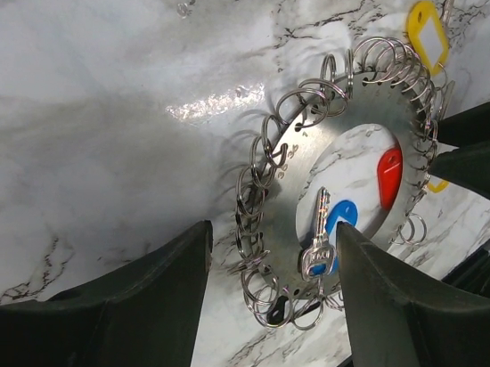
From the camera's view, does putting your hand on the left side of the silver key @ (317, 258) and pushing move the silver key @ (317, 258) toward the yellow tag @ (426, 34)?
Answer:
yes
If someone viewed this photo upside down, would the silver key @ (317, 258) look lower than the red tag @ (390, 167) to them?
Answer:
no
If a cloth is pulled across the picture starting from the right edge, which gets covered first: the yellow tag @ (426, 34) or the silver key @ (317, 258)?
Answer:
the yellow tag
